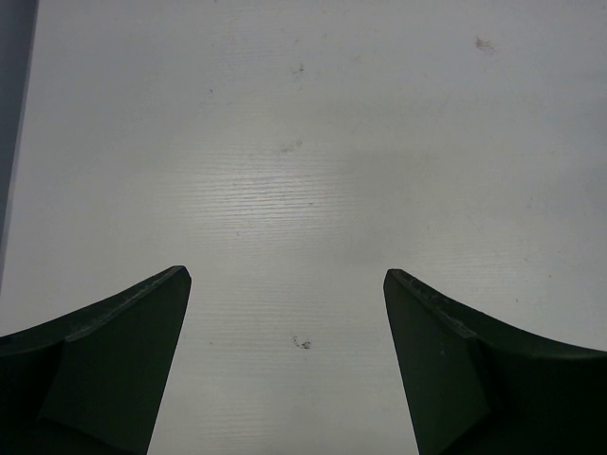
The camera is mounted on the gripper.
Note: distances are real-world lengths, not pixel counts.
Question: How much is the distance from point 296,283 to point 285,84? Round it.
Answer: 20 centimeters

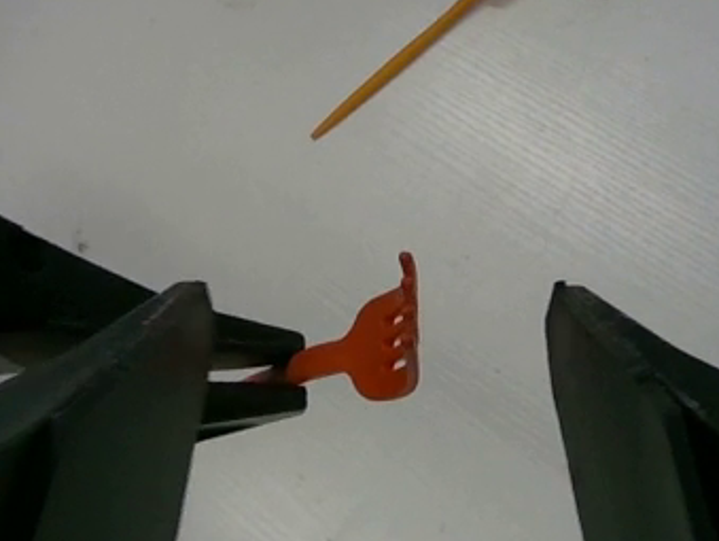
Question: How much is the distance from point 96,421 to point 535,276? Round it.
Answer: 36 centimeters

